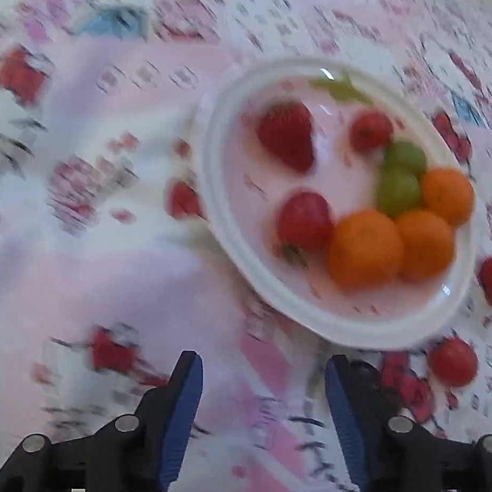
**Question:** Imagine showing someone this image flipped left-to-right; which object would they see farther left, the small red fruit @ (371, 130) or the strawberry @ (285, 127)?
a) the small red fruit
b) the strawberry
**Answer:** a) the small red fruit

**Question:** Imagine looking back at the camera from the far side of the scene. Would the small red fruit @ (371, 130) be on your right or left compared to the strawberry @ (285, 127)?
a) right
b) left
**Answer:** b) left

